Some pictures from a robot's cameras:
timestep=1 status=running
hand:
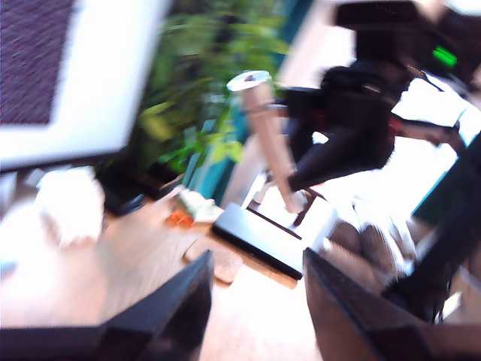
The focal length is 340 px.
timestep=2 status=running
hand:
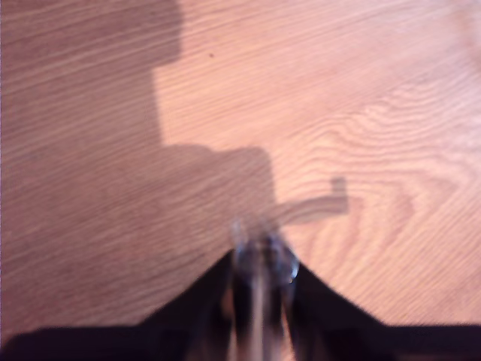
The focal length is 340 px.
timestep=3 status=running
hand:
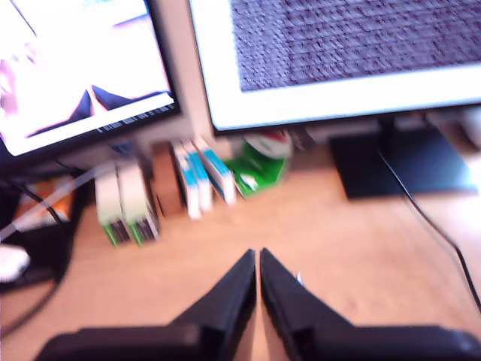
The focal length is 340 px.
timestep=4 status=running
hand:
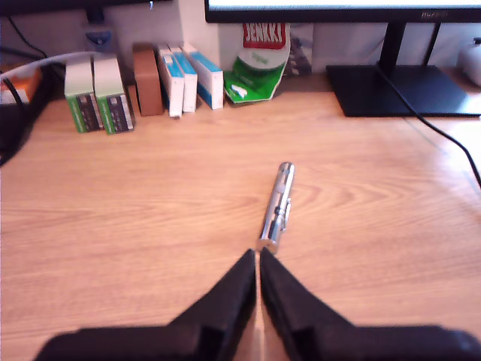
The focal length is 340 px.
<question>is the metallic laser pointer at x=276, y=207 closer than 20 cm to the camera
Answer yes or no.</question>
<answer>No.</answer>
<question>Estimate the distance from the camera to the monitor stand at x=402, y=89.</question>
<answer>50.5 cm.</answer>
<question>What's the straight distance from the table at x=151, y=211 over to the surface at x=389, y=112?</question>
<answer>33.1 cm.</answer>
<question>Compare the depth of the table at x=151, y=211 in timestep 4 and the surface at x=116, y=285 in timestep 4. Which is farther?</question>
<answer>The table at x=151, y=211 in timestep 4.</answer>
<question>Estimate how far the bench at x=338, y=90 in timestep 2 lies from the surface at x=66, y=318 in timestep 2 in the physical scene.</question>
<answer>15.7 cm.</answer>
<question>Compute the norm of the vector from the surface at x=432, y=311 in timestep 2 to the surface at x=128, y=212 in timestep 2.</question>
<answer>16.7 cm.</answer>
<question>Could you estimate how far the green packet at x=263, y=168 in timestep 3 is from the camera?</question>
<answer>55.9 cm.</answer>
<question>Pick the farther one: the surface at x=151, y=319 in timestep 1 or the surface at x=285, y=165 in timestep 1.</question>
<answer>The surface at x=285, y=165 in timestep 1.</answer>
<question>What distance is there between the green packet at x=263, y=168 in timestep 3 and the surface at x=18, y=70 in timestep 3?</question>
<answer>34.8 cm.</answer>
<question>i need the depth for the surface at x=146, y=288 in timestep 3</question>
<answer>41.4 cm.</answer>
